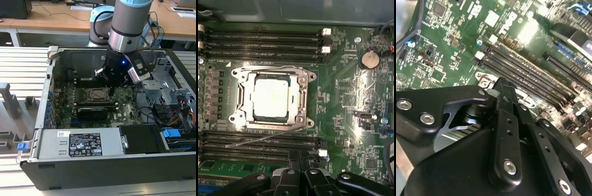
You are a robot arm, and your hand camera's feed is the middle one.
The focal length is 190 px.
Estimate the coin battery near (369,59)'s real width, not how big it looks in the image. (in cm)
2.4 cm
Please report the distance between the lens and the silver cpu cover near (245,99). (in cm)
21.8 cm
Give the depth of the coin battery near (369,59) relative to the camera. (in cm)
21.3 cm
